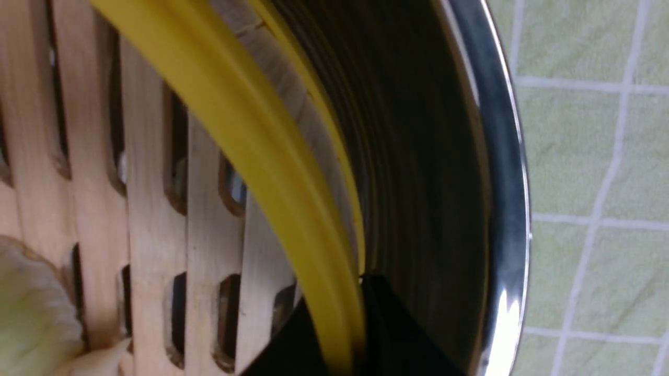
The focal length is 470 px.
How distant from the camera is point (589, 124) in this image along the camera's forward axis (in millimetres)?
157

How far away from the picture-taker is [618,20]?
145 millimetres

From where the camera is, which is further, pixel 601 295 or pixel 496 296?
pixel 601 295

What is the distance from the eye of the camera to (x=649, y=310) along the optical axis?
175 millimetres

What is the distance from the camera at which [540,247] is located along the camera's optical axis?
6.75 inches

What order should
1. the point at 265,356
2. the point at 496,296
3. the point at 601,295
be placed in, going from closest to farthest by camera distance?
the point at 265,356 → the point at 496,296 → the point at 601,295

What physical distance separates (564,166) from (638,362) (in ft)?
0.282

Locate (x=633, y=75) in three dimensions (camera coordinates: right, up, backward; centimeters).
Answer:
(9.5, 3.8, -15.1)

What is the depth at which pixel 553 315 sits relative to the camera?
0.585 ft

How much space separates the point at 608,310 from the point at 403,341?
130 mm

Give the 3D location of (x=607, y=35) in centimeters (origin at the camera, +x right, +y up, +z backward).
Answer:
(8.4, 4.9, -14.7)

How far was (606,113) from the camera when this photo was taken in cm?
15.6

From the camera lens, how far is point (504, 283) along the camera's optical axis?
0.365 ft

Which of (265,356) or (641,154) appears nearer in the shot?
(265,356)

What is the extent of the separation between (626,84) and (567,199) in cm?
4.1

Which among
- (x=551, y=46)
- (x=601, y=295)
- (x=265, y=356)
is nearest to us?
(x=265, y=356)

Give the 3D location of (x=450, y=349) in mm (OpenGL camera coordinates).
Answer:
(28, -39, -118)

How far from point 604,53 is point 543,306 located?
91 mm

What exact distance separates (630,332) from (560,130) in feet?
0.276

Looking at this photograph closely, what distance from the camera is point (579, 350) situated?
18.2 centimetres

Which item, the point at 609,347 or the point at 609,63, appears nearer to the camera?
the point at 609,63

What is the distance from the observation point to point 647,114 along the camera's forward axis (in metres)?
0.155
